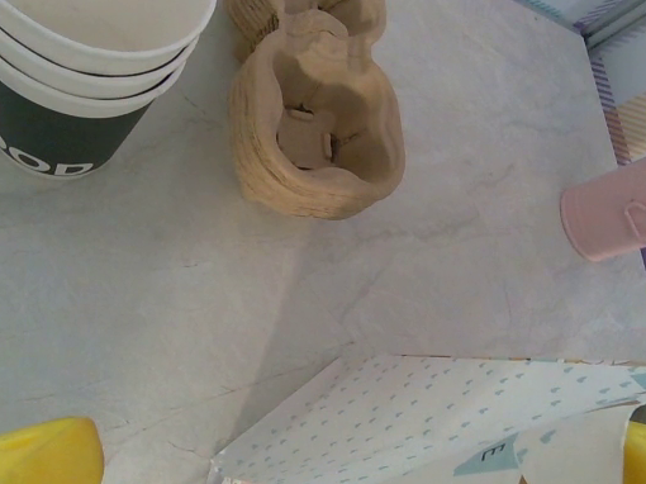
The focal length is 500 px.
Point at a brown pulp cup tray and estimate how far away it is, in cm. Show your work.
Pixel: (317, 132)
Endpoints: (301, 15), (326, 219)
Apparent size = √((326 - 301)² + (219 - 15)²) = 206 px
Physical size ≈ 12.7 cm
Depth = focal length · physical size / apparent size = 500 · 12.7 / 206 = 30.8 cm
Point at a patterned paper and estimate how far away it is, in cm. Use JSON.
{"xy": [423, 439], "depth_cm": 17.8}
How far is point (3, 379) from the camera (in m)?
0.24
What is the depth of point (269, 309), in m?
0.33
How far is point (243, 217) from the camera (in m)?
0.34
